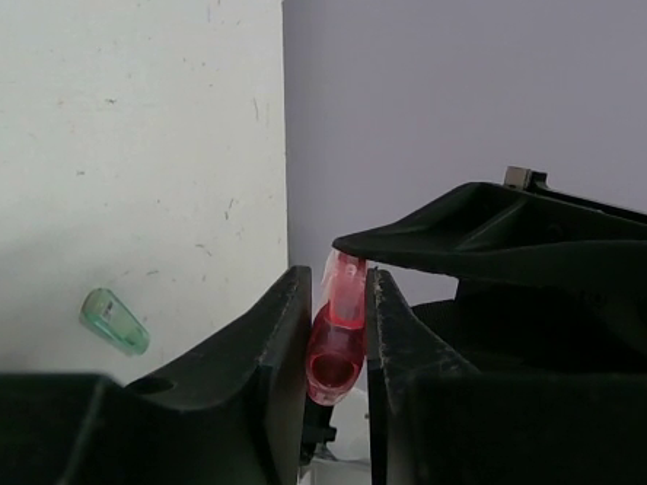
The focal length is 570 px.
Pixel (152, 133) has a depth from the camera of 0.493 m.
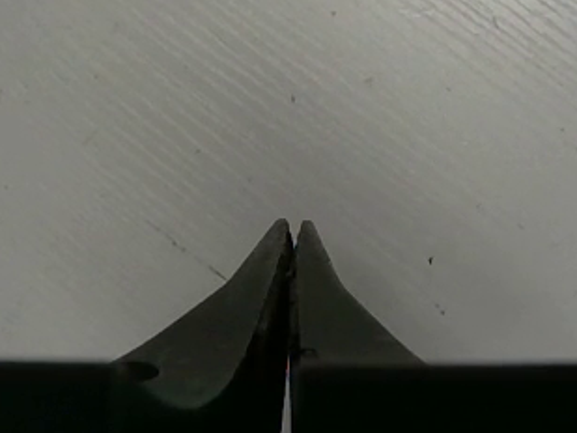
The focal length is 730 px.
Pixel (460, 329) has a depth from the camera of 0.240 m.
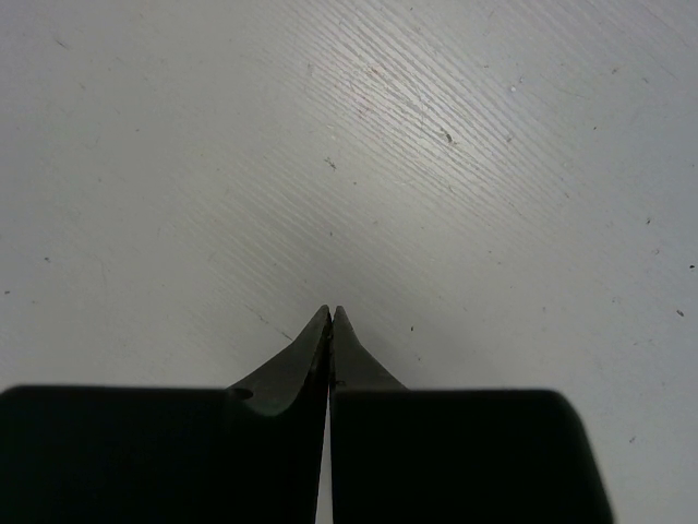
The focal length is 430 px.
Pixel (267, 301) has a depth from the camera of 0.240 m.
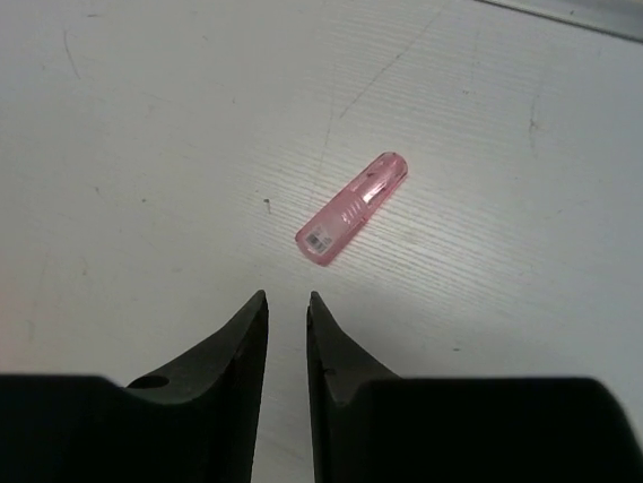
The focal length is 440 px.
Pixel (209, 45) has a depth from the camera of 0.309 m.
